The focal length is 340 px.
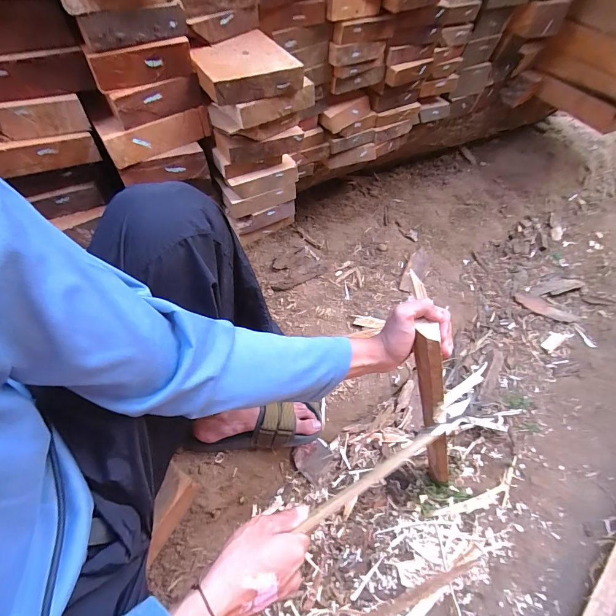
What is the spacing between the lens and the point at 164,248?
0.311 metres

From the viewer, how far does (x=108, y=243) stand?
31.0 centimetres

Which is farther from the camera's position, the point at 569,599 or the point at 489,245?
the point at 489,245

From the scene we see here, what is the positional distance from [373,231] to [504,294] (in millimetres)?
414

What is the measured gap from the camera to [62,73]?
0.401 meters

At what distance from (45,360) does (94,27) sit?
0.375 m

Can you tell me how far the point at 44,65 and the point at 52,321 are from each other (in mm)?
353

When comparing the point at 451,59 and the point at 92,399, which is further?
the point at 451,59

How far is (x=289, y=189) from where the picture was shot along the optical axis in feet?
1.984

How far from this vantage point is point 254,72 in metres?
0.433

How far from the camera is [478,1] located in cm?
70.6

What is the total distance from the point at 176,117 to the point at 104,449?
0.435 metres

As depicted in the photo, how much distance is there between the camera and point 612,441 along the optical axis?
705 millimetres

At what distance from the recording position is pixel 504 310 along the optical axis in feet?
3.099

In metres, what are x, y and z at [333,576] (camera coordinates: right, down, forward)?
(0.046, 0.484, 0.615)

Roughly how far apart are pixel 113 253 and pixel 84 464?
214mm

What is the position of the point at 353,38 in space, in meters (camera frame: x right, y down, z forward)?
(0.079, -0.468, 0.593)

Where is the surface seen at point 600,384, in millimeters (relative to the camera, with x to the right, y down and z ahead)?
(694, 181, 810)

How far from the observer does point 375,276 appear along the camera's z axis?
3.022 feet

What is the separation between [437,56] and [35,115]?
2.469 feet

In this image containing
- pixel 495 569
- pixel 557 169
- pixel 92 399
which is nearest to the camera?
pixel 92 399

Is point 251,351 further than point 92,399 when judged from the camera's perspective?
Yes

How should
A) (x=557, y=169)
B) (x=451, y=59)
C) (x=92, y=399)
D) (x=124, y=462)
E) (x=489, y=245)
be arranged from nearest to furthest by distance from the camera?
(x=92, y=399), (x=124, y=462), (x=451, y=59), (x=489, y=245), (x=557, y=169)
